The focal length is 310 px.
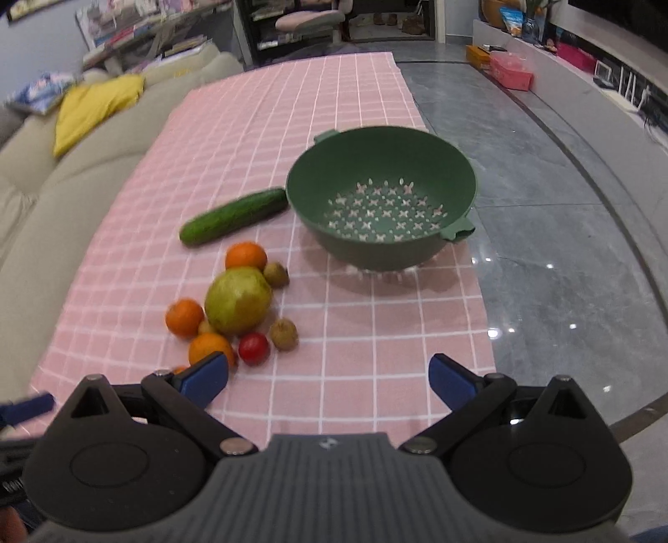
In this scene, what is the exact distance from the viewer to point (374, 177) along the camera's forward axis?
1.298 feet

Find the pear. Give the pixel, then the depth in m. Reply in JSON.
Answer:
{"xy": [238, 306], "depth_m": 0.275}

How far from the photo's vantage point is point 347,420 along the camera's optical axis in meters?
0.254

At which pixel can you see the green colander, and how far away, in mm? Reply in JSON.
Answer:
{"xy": [380, 201], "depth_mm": 389}

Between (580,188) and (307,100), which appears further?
(580,188)

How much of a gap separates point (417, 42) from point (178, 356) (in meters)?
3.026

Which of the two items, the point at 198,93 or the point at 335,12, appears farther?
the point at 335,12

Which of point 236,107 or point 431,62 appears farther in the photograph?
point 431,62

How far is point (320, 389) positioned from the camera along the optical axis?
273 mm

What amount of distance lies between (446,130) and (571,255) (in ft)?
2.480

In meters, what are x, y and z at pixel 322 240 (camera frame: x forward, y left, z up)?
(0.287, 0.007, 0.038)

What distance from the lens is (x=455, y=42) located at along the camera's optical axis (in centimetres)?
207.8

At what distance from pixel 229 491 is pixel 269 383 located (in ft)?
0.833

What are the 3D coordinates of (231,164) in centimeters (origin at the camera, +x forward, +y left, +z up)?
(50.5, 17.2, 20.7)

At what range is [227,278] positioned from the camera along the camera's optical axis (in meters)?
0.282

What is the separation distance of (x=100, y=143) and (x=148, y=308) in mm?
847

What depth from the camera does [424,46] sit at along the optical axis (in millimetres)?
2035

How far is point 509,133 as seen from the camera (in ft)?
3.706

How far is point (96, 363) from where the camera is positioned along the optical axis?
32.2cm
